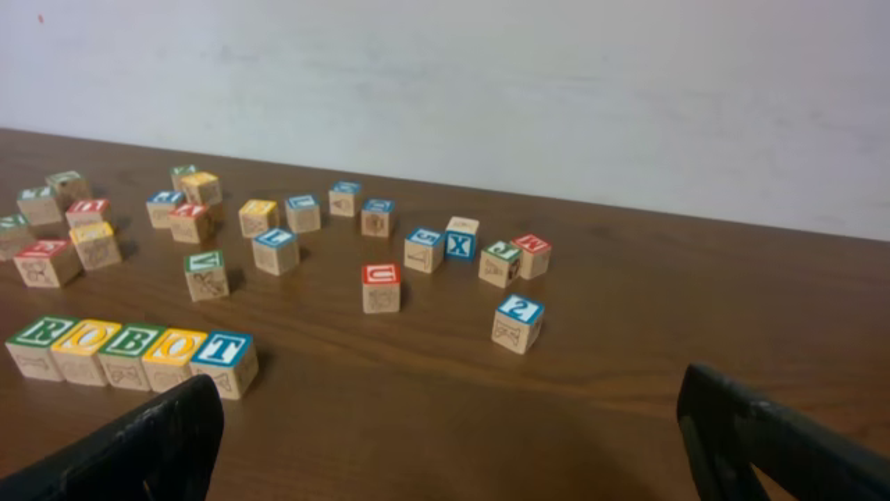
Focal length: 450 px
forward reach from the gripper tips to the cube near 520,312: 0.222 metres
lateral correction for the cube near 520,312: right
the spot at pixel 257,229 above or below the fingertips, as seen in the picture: above
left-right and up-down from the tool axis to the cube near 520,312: right by 0.060 metres, down by 0.117 metres
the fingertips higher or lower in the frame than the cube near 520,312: lower
